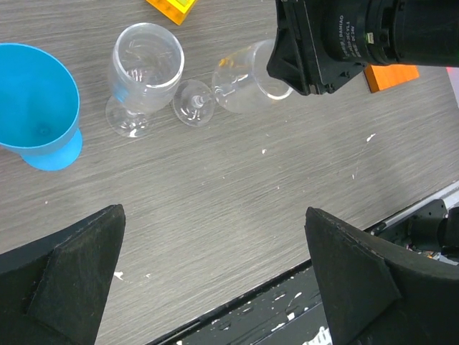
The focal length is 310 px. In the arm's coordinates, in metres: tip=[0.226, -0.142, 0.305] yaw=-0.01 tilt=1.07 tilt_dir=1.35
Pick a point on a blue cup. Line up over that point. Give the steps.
Blue cup: pixel (15, 89)
Going straight down, the gripper lands at: (140, 218)
Gap right in the picture ≈ -0.133 m
Gap up in the picture ≈ 0.118 m
Picture right, in the arm's axes = (cos(yaw), sin(yaw)) = (cos(-0.01), sin(-0.01)) = (1.000, -0.010)
Picture up, in the arm's axes = (-sin(yaw), cos(yaw)) = (0.010, 1.000)
Move = gap right × picture right + gap up × picture up = -0.133 × (1.000, -0.010) + 0.118 × (0.010, 1.000) = (-0.132, 0.119) m
Target = tip + move = (0.226, -0.142) + (-0.132, 0.119) = (0.094, -0.023) m
Length of the move = √((-0.132)² + 0.119²) = 0.178 m
Lined up before moving (within 0.02 m)? 0.178 ≥ 0.02, so no
